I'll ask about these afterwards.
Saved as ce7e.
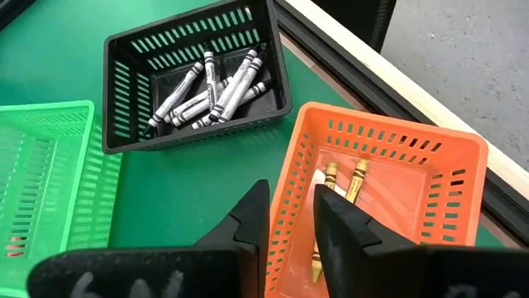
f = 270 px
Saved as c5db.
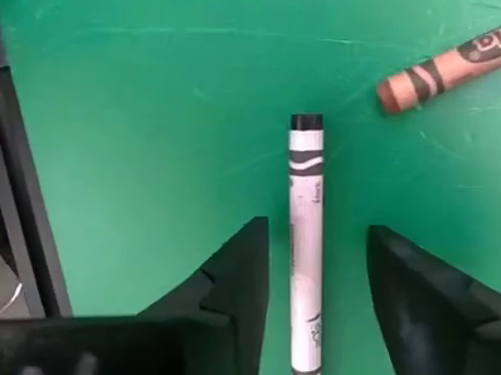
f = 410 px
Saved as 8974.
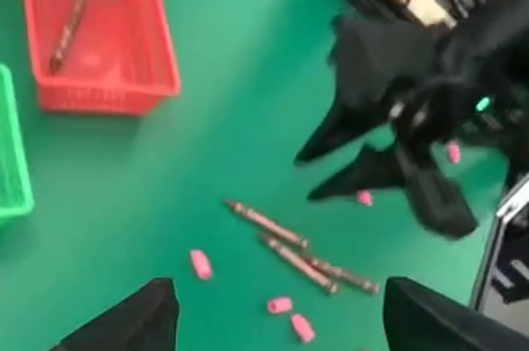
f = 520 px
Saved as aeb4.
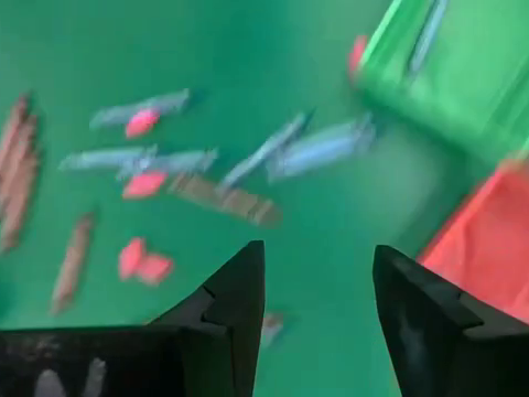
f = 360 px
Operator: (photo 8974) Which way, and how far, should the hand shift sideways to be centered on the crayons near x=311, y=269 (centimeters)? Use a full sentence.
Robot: The side offset from the fingertips to the crayons near x=311, y=269 works out to 6.1 cm to the right.
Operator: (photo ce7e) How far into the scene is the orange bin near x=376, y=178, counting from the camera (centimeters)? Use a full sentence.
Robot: The z-distance from the camera to the orange bin near x=376, y=178 is 20.9 cm.
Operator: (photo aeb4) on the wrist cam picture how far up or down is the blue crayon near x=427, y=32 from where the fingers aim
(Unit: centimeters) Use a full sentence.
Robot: The tool-frame vertical offset from the gripper line to the blue crayon near x=427, y=32 comes out to 7.9 cm up.
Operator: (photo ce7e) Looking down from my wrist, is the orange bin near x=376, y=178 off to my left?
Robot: no
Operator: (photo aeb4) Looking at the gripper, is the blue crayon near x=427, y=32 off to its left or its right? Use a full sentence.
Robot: With respect to the fingers, the blue crayon near x=427, y=32 is located on the right.
